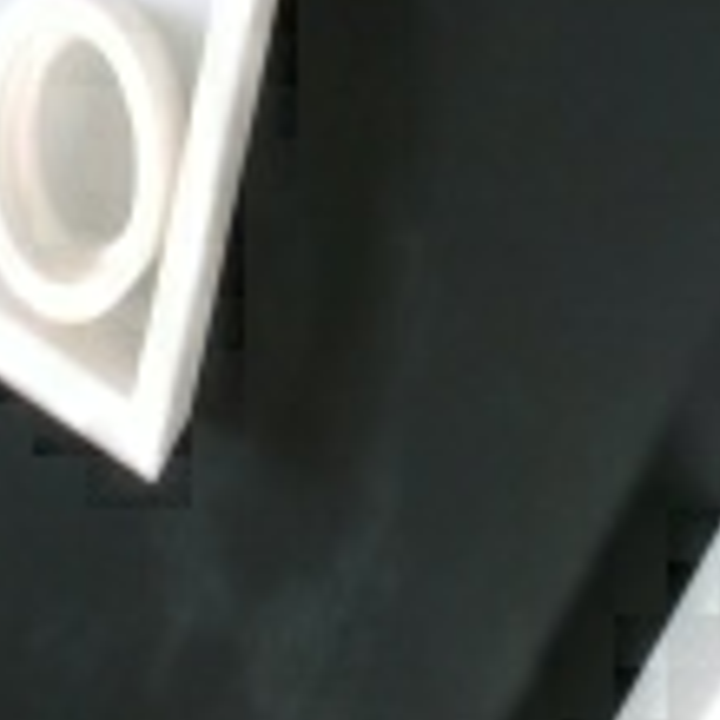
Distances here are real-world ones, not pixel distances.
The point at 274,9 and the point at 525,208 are 2.1 inches apart.
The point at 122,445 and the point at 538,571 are 3.4 inches apart.
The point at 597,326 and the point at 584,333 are 0.1 inches apart.
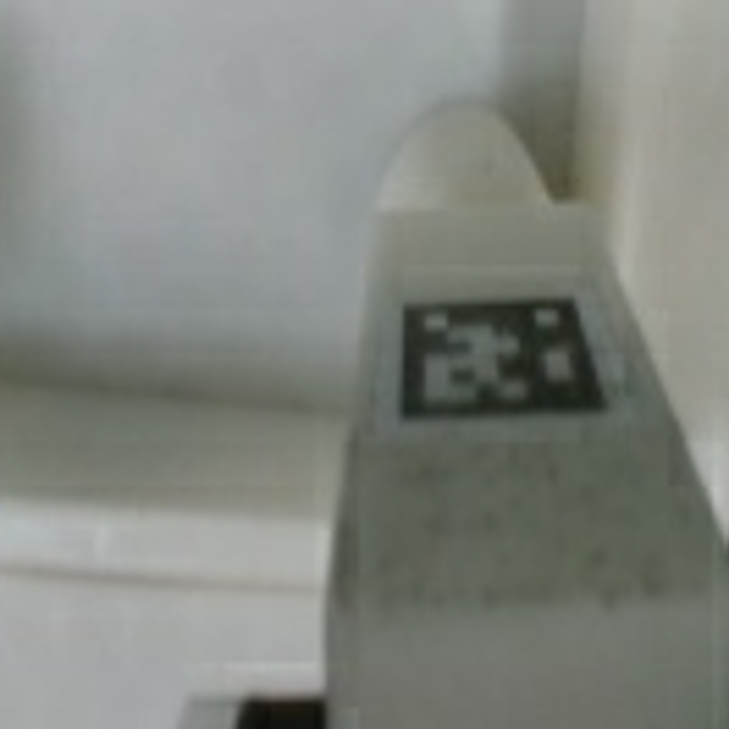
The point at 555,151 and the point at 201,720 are 3.8 inches apart.
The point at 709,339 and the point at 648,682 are 3.2 inches apart.
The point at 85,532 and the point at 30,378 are 1.1 inches apart.
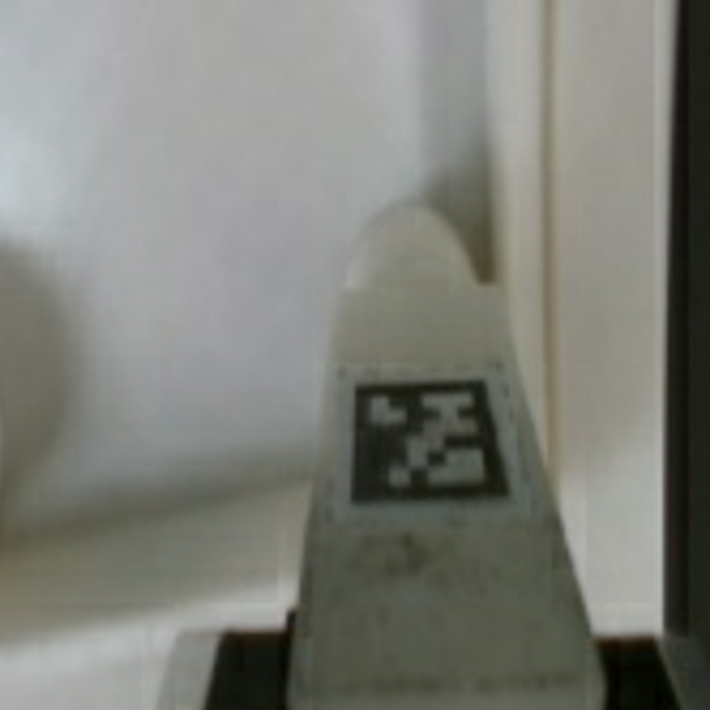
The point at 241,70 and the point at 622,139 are 3.1 inches apart.
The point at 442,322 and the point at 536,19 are 1.6 inches apart.
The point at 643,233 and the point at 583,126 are 0.7 inches apart.
